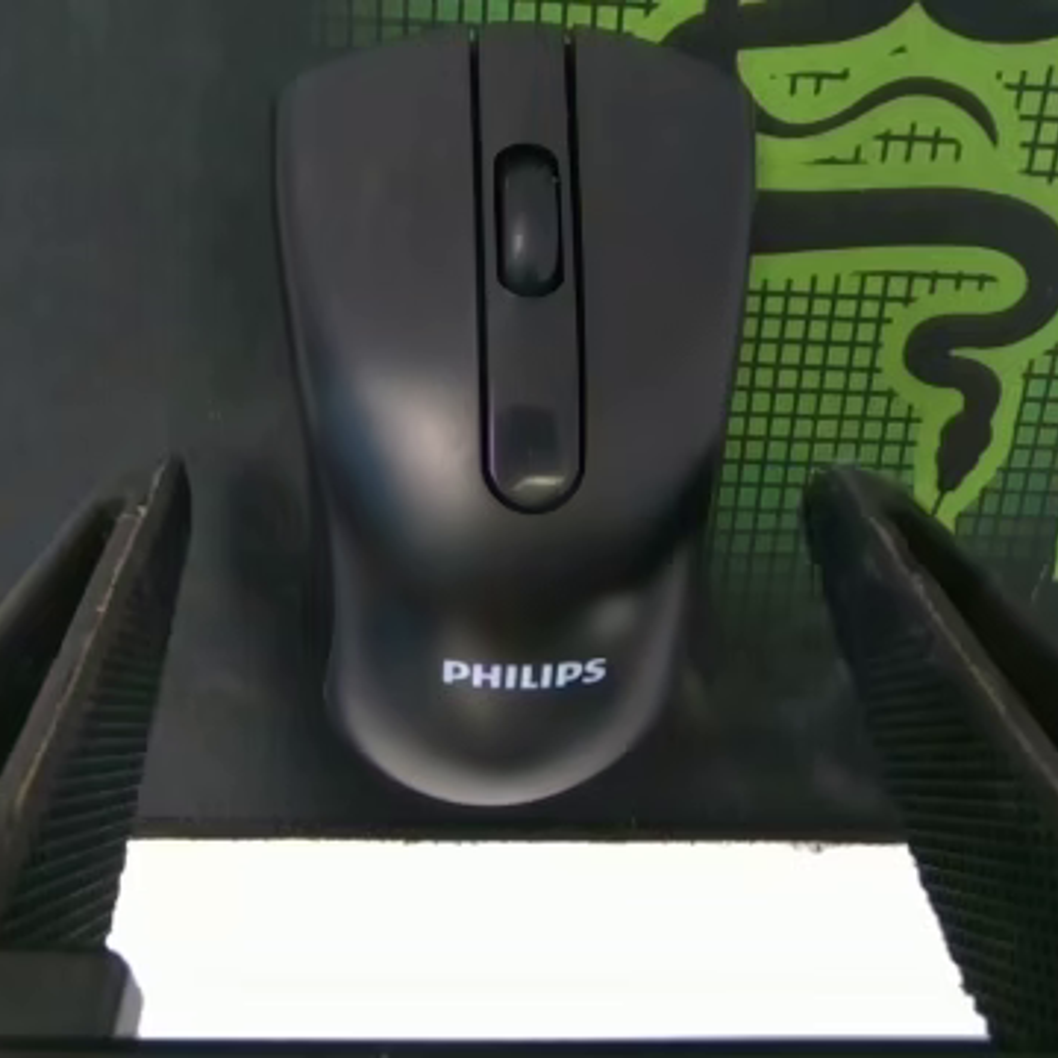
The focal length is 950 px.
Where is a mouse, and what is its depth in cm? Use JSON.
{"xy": [512, 160], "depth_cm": 10.0}
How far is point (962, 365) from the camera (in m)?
0.144
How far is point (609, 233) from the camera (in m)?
0.102
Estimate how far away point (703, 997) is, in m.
0.177
